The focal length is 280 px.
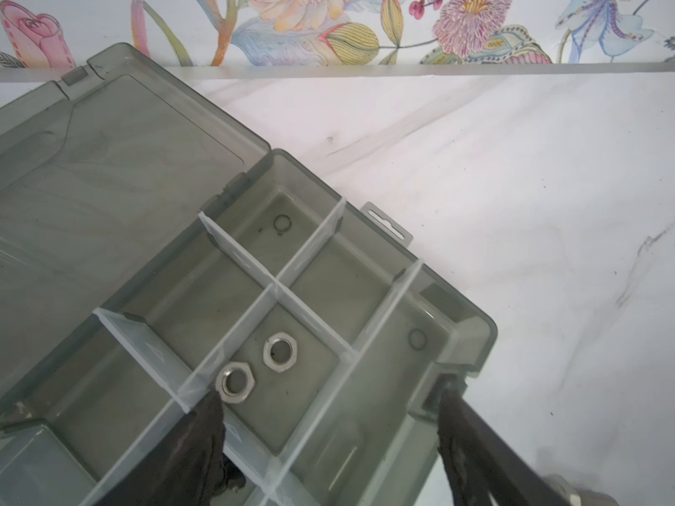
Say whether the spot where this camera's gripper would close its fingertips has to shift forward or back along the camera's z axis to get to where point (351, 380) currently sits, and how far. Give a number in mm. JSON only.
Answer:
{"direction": "forward", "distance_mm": 113}

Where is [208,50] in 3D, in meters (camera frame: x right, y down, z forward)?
(-0.140, -0.206, 0.300)

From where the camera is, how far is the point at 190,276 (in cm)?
21.3

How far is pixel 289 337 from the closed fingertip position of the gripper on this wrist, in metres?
0.108

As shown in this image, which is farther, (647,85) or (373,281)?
(647,85)

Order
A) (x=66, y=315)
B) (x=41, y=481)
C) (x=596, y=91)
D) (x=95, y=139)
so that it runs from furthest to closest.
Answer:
1. (x=596, y=91)
2. (x=95, y=139)
3. (x=66, y=315)
4. (x=41, y=481)

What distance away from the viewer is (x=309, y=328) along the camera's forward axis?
8.15 inches

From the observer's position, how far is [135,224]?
0.221m

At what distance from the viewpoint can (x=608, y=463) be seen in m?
0.220

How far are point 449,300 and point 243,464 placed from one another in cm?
15.4

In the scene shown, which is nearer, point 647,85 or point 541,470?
point 541,470

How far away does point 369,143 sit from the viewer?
11.17 inches

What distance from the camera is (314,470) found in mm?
187

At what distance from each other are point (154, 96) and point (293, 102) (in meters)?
0.129

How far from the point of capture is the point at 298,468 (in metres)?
0.185

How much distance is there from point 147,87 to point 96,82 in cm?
4.7

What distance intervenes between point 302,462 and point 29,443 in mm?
164

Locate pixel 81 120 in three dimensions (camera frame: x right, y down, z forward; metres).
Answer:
(-0.225, -0.109, 0.243)

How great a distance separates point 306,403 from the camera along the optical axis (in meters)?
0.198

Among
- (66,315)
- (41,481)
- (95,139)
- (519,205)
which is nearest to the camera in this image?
(41,481)

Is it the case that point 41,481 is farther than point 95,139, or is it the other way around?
point 95,139

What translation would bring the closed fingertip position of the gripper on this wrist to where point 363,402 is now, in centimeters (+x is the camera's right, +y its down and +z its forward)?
(2.1, 5.1, 11.0)

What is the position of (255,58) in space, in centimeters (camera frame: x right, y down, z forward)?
(-9.4, -20.7, 31.7)

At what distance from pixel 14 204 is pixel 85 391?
14.9cm

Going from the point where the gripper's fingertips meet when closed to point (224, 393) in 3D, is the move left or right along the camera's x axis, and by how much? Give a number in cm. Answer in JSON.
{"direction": "left", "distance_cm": 6.9}

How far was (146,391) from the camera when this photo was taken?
187 millimetres

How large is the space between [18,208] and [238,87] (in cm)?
20.4
